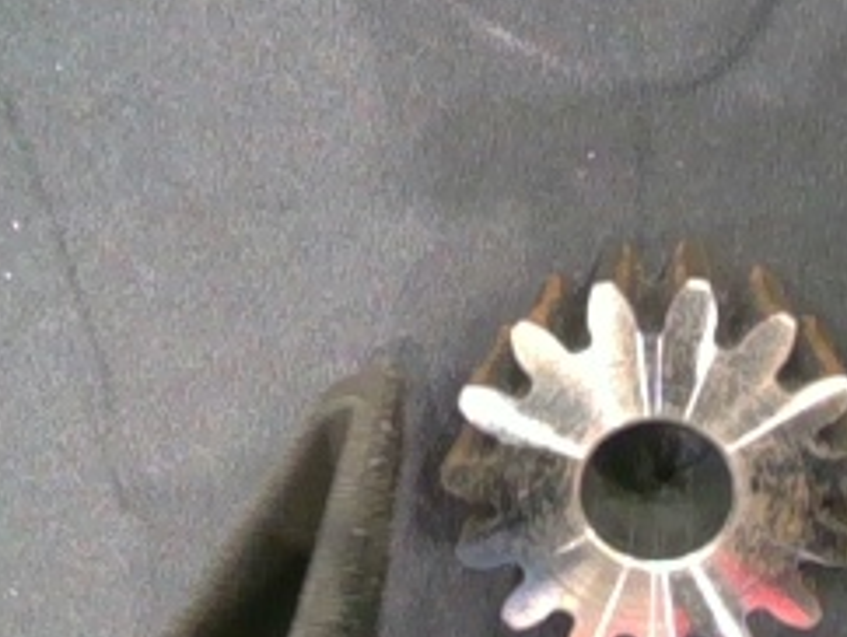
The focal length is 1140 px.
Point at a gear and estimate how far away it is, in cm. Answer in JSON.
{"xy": [659, 467], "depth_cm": 12.3}
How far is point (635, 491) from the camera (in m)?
0.12
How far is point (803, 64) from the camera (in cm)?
11.9
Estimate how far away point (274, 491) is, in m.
0.10
